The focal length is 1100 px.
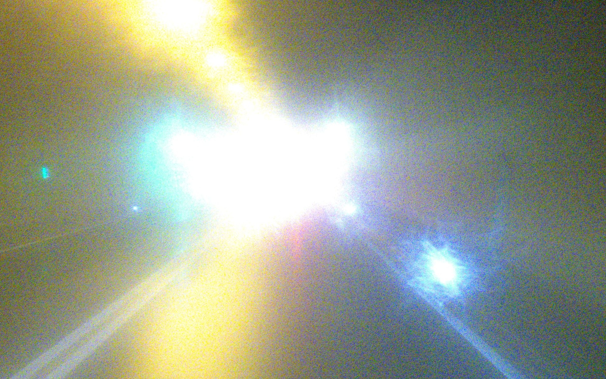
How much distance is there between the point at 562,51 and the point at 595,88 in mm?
1691

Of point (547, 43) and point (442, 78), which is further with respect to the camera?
point (442, 78)

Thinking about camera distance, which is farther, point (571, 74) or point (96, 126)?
point (96, 126)

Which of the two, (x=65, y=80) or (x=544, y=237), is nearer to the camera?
(x=544, y=237)

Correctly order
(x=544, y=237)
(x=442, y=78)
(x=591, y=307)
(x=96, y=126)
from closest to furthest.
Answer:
(x=591, y=307)
(x=544, y=237)
(x=442, y=78)
(x=96, y=126)

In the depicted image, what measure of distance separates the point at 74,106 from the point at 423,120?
10742 millimetres

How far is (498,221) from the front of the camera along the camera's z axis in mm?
18102

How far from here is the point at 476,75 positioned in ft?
66.6

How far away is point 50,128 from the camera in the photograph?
30.7 m

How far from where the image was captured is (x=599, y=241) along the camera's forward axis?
476 inches

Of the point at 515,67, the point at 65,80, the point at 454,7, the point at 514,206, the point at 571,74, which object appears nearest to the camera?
the point at 571,74

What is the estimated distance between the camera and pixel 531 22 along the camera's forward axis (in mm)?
15120

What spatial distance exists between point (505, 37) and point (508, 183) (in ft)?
8.19

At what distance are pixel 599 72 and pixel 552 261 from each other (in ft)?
9.19

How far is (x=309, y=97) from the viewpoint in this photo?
167 feet

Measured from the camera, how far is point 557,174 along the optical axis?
1431 centimetres

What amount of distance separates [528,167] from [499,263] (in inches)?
85.4

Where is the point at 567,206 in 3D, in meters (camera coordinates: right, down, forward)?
(3.31, 0.21, 13.72)

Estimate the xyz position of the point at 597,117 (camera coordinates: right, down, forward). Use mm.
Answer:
(3335, -813, 12409)

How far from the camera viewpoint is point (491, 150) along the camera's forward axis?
1940 cm

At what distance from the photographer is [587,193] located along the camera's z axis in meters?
12.8

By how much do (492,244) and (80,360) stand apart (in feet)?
33.7

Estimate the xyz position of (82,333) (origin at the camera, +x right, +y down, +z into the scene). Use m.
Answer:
(-2.01, 1.30, 10.00)
